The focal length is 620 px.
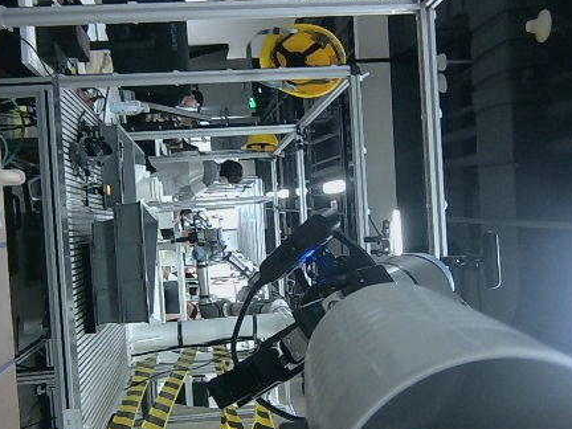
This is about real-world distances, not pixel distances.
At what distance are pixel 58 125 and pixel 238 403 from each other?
5.187 feet

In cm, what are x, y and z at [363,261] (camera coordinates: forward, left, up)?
(47.6, -5.9, -3.6)

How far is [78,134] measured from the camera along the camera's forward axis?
2.076 m

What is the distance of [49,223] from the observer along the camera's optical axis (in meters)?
1.825

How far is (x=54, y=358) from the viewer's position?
181.9 centimetres

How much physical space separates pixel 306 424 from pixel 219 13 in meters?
1.265

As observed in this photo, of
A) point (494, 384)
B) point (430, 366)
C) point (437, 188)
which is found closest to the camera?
point (430, 366)

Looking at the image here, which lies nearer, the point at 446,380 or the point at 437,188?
the point at 446,380

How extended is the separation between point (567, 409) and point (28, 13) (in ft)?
4.344

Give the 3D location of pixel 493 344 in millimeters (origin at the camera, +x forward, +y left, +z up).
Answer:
(145, -48, -30)

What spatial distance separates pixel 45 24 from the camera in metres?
1.277

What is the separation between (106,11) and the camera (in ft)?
4.159

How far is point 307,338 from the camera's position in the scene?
44.9 cm

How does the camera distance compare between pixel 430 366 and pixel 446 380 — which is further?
pixel 446 380

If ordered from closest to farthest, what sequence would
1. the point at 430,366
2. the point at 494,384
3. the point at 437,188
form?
the point at 430,366 < the point at 494,384 < the point at 437,188

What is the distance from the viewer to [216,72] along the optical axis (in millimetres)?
1806

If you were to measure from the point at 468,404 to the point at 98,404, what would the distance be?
2.117m

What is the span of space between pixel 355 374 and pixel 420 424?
0.093 metres

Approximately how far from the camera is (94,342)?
2135 mm

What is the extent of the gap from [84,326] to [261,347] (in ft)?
5.375

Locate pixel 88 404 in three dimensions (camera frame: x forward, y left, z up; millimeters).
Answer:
(1935, 629, -604)

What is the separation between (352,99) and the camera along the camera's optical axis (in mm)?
2057
